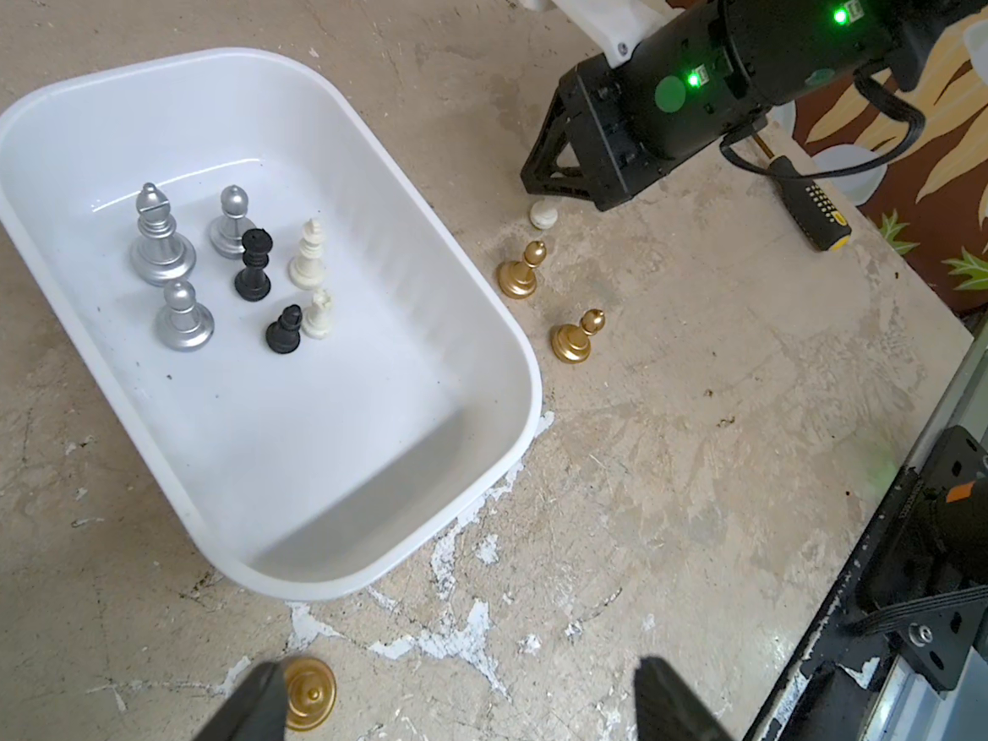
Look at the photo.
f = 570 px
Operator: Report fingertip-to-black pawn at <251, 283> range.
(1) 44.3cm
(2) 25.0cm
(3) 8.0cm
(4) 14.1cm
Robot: (2) 25.0cm
